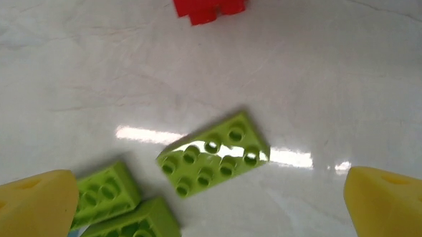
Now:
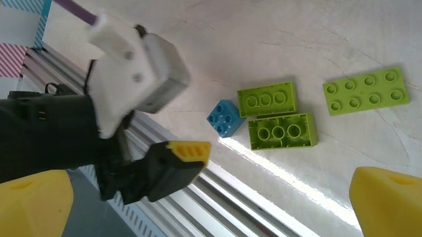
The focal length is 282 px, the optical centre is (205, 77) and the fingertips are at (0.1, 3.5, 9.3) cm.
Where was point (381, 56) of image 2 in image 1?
[217, 98]
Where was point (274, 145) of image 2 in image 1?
out of view
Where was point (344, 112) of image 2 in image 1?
[196, 192]
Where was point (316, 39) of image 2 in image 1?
[125, 91]
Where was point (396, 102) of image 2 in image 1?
[253, 166]
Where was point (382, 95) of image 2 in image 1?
[234, 161]
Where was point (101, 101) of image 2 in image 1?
out of view
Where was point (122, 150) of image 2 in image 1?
out of view
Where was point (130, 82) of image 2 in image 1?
out of view
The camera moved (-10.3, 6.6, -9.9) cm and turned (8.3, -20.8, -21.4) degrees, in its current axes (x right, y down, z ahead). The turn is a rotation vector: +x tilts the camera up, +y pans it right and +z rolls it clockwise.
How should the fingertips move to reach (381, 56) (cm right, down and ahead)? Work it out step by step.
Same point in image 1: (217, 98)
Lens distortion: small
Without the rotation = (217, 98) rotated by (-8.3, 20.8, 21.4) degrees = (307, 166)
Shift in y = 166 - 56 = 110 px
Pixels from centre = 166 - 77 = 89 px
Depth = (focal length × move down - pixels from centre × move ahead) / shift = (282 × 6.6 - 89 × (-9.9)) / 110 = (1861.2 - (-881.1)) / 110 = 2742.3 / 110 = 24.9 cm
Right of the camera ≈ 15.7 cm
Down from the camera ≈ -1.8 cm
Offset = (right, down, depth) - fingertips = (15.7, -1.8, 24.9) - (0.1, 3.5, 9.3) = (15.6, -5.3, 15.6) cm
Would closing now pinch that exact spot? no
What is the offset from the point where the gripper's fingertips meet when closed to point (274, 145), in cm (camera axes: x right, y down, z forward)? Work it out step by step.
Same point in image 1: out of view, so can't triangulate
Depth ≈ 28.5 cm
Right of the camera = (x - centre x) × depth / focal length = (274 - 205) × 28.5 / 282 = 7.0 cm
Down from the camera = (y - centre y) × depth / focal length = (145 - 77) × 28.5 / 282 = 6.9 cm
Offset = (right, down, depth) - fingertips = (7.0, 6.9, 28.5) - (0.1, 3.5, 9.3) = (6.9, 3.4, 19.2) cm
Would closing now pinch that exact spot? no
